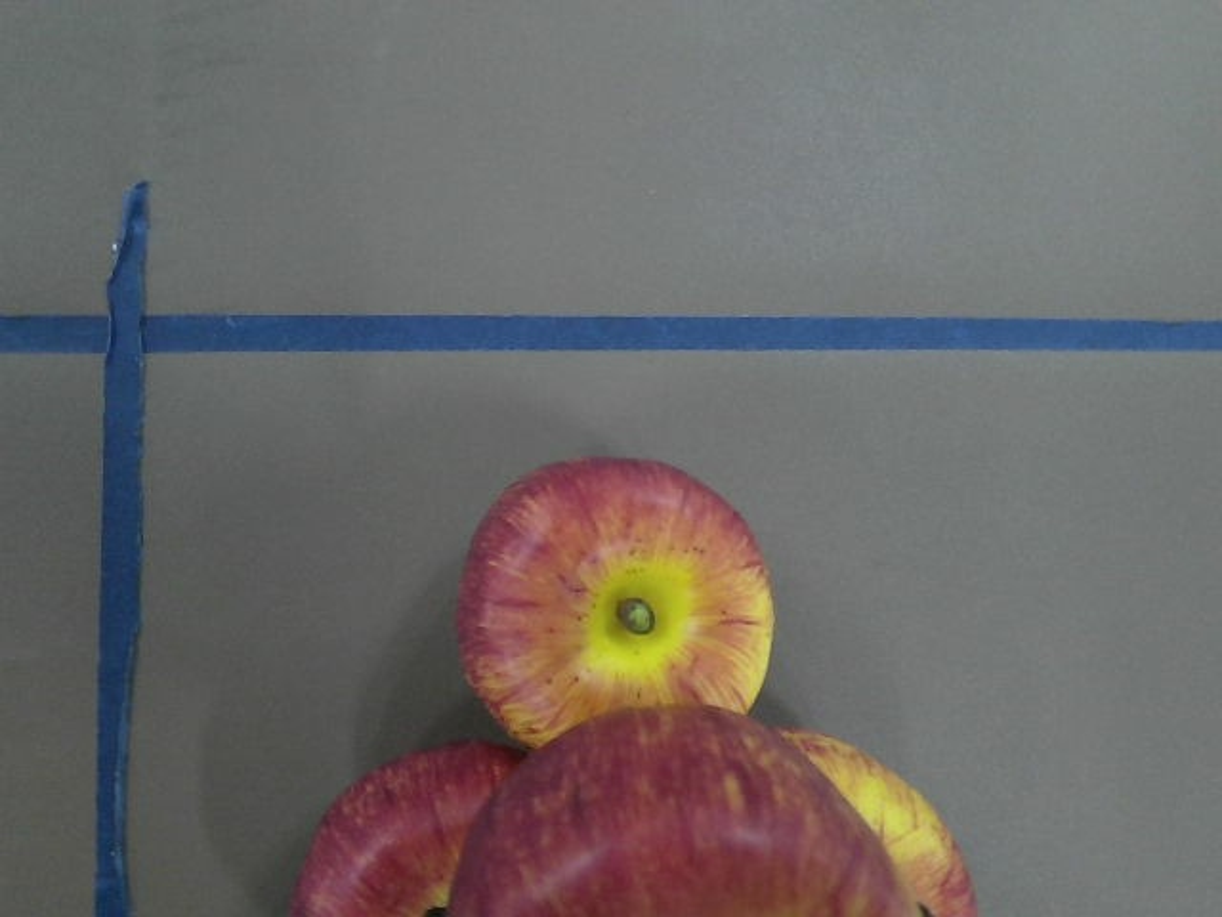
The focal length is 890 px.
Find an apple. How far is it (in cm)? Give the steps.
Pixel: (613, 591)
Endpoints: (459, 618), (764, 568)
Apparent size = sqrt((764 - 459)^2 + (618 - 568)^2) = 309 px
Physical size: about 6.6 cm
Depth = focal length * physical size / apparent size = 890 * 6.6 / 309 = 19.0 cm
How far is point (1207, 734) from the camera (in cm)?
26.2
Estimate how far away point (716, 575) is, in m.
0.187
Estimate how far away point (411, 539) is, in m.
0.232
